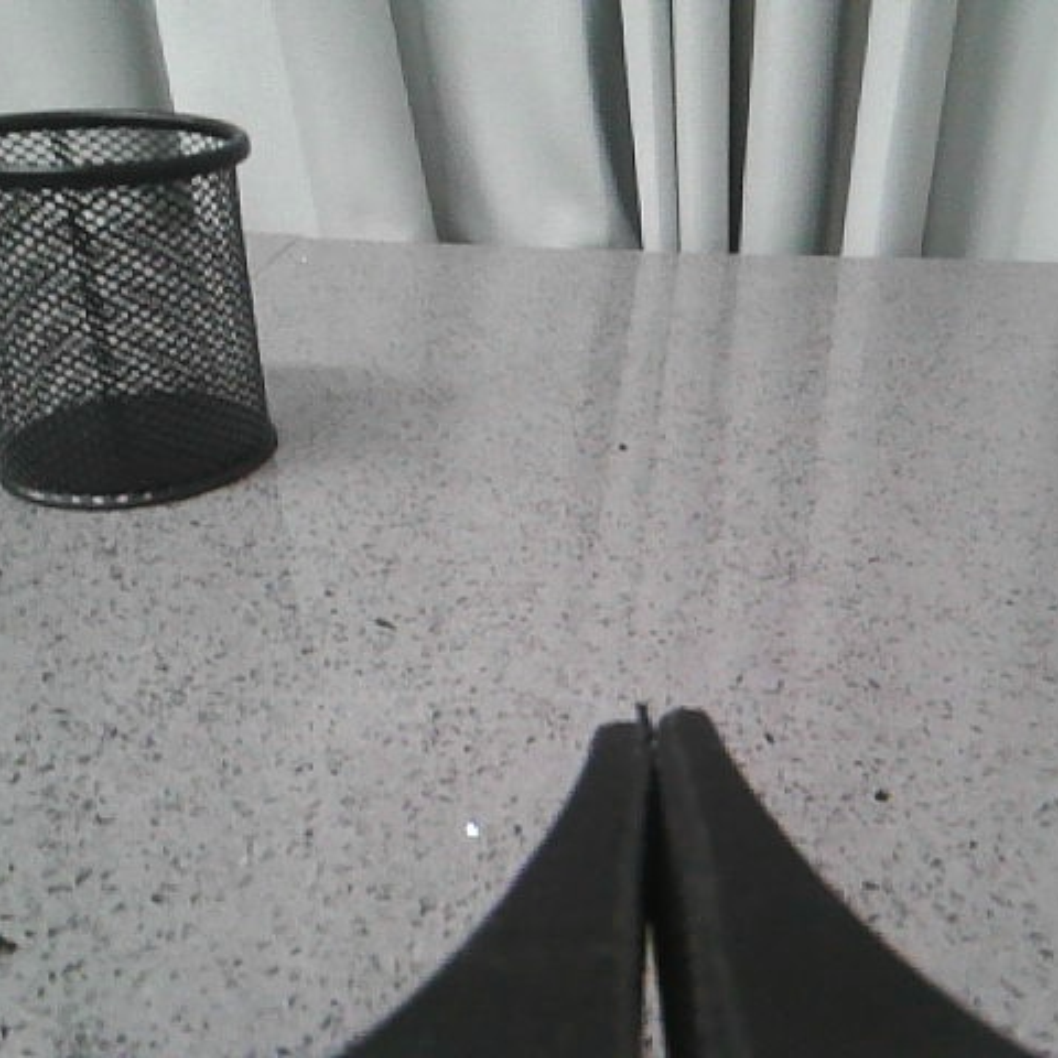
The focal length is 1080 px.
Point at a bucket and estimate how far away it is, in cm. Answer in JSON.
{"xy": [106, 307], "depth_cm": 29.1}
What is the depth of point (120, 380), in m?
0.303
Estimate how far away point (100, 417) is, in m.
0.305
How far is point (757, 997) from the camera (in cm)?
6.5
